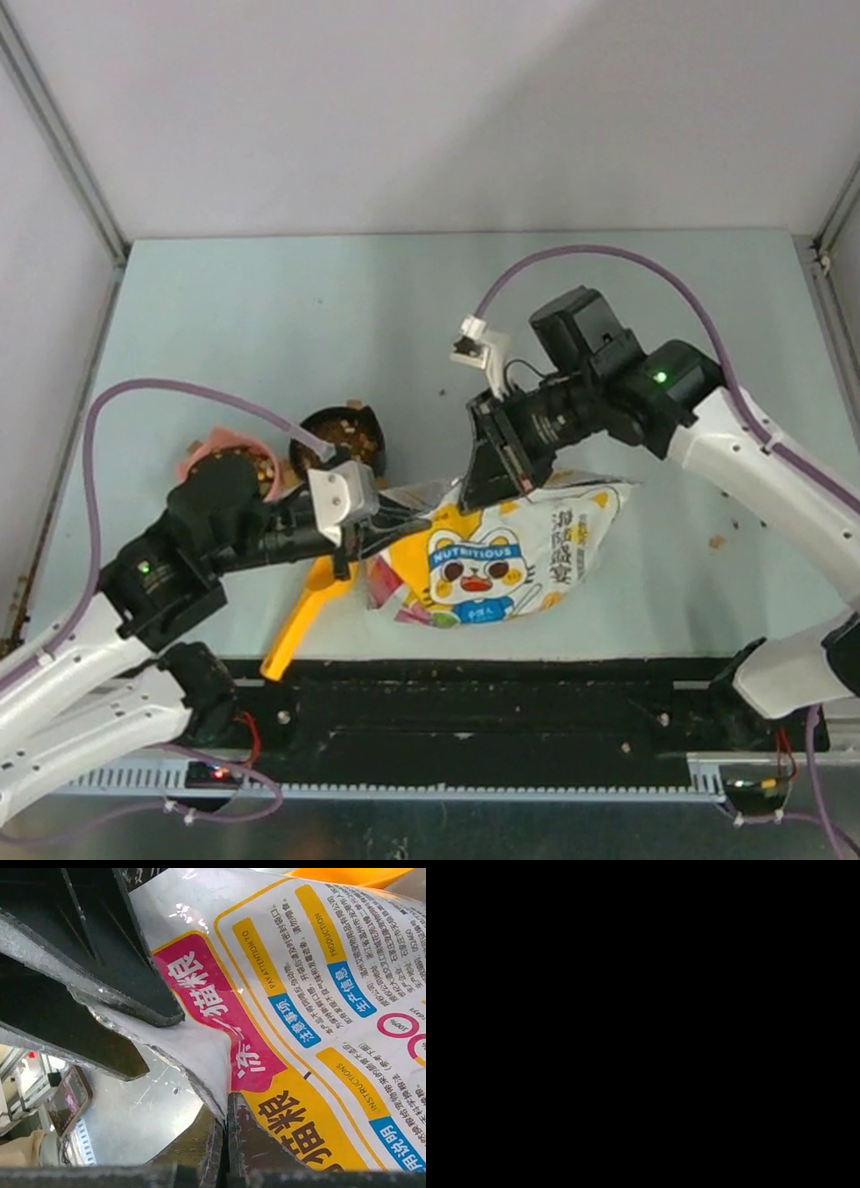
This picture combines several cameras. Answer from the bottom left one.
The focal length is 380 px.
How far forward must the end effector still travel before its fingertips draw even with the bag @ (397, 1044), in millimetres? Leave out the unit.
29
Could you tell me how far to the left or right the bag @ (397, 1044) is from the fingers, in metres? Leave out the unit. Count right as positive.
0.076
